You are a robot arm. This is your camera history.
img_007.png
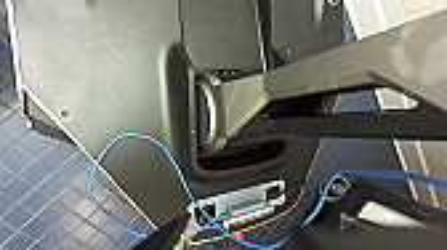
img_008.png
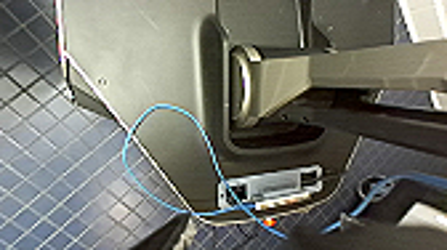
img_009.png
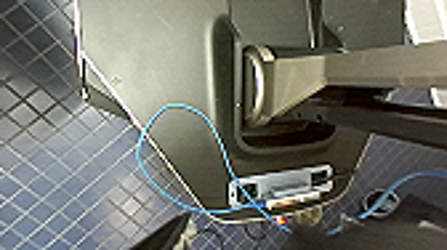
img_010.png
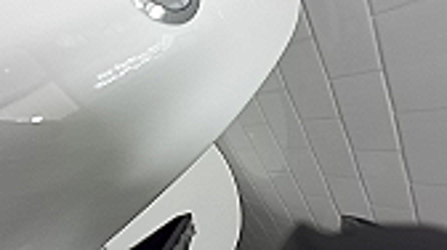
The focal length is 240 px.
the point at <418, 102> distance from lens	34.0 cm
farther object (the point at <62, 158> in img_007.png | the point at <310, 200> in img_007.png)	the point at <310, 200> in img_007.png
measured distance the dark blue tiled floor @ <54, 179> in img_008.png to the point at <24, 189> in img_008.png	6.8 cm
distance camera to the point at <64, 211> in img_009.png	63.0 cm
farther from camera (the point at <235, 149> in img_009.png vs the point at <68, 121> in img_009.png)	the point at <68, 121> in img_009.png
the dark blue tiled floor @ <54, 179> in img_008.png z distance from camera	60.6 cm
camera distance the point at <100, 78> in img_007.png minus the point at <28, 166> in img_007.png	-22.0 cm
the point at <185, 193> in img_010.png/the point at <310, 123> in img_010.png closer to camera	the point at <310, 123> in img_010.png
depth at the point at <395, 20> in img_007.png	88.4 cm
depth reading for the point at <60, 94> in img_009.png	57.6 cm
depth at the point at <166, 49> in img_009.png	36.3 cm
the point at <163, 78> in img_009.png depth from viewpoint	36.3 cm
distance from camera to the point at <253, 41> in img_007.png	49.6 cm
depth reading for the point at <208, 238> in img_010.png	65.7 cm
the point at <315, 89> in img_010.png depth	41.9 cm
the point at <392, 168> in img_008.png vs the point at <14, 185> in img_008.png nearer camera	the point at <14, 185> in img_008.png
